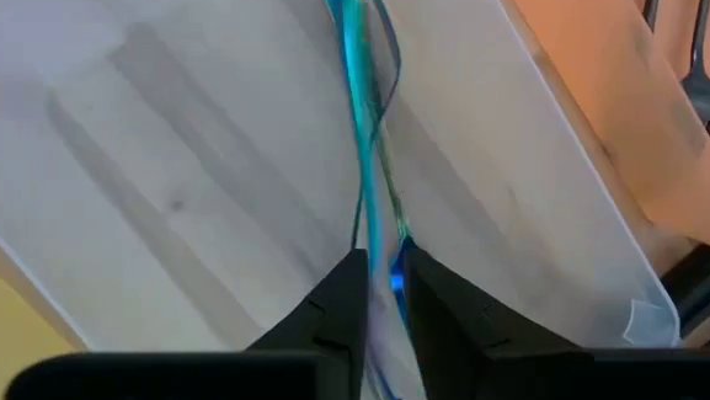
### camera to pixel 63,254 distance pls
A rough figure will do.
0.19 m

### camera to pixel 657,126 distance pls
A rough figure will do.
0.17 m

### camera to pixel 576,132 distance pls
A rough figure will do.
0.22 m

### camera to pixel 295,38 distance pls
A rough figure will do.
0.19 m

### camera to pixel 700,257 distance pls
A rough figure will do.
0.22 m

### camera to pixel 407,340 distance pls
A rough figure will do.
0.21 m

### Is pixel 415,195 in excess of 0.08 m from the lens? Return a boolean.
true

